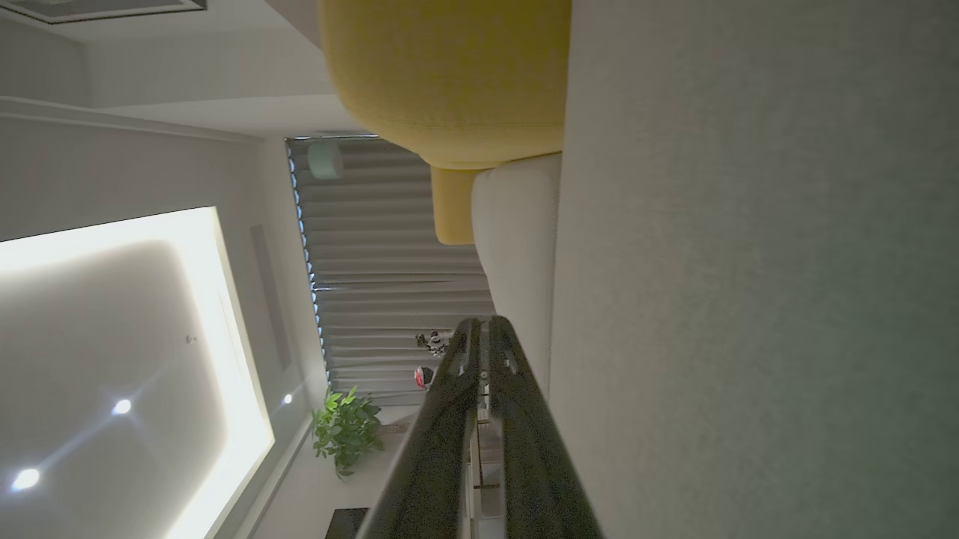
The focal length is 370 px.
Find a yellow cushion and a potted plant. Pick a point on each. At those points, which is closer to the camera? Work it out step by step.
Yellow cushion: pixel (447, 68), depth ≈ 46.8 cm
Potted plant: pixel (348, 424), depth ≈ 349.0 cm
Depths: 46.8 < 349.0
Closer: yellow cushion
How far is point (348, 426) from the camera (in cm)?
348.1
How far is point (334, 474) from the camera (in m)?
3.401
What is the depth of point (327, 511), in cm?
303.0
